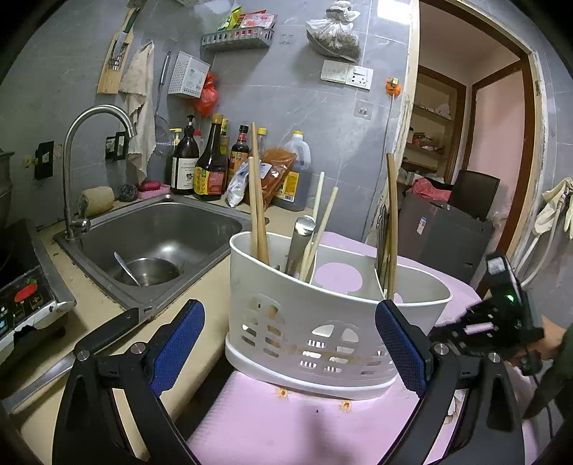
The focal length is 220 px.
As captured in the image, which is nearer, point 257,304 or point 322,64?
point 257,304

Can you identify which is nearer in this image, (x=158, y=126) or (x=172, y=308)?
(x=172, y=308)

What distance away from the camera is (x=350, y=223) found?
2.478 ft

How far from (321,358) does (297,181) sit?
56.5 centimetres

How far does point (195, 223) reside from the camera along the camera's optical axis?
58.6 centimetres

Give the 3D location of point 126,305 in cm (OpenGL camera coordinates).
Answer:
(-19.2, -7.6, -20.3)

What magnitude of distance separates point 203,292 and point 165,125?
0.636m

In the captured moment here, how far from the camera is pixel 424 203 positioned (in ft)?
3.602

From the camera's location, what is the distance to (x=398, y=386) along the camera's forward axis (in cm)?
18.6

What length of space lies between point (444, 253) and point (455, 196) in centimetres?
59.8

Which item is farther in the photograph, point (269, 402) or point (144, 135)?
point (144, 135)

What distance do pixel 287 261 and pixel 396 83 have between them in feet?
2.325

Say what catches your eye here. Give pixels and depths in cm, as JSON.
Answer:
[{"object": "chopsticks", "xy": [258, 207], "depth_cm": 18.4}, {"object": "caddy", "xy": [322, 322], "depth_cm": 13.9}, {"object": "sink", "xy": [161, 229], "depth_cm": 57.7}]

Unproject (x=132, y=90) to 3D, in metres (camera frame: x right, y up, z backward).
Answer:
(-0.420, 0.411, -0.375)

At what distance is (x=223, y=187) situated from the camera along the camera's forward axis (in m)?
0.682

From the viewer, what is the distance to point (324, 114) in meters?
0.643

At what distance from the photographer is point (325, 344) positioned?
148 mm

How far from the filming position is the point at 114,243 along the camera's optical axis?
0.414 m
